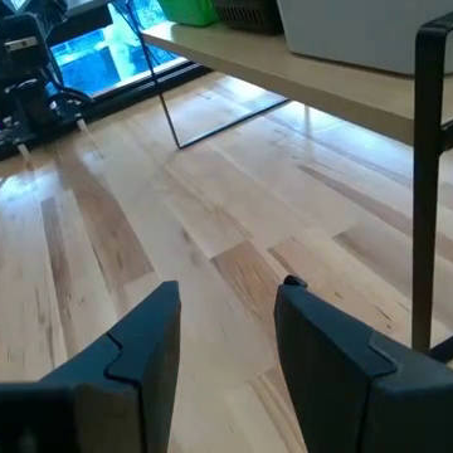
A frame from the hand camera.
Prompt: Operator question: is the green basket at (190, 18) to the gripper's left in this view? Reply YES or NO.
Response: YES

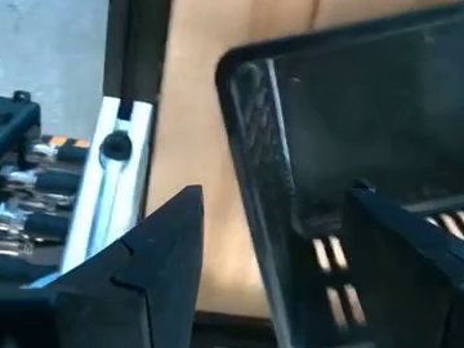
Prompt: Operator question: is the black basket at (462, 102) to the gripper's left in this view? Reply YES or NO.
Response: NO

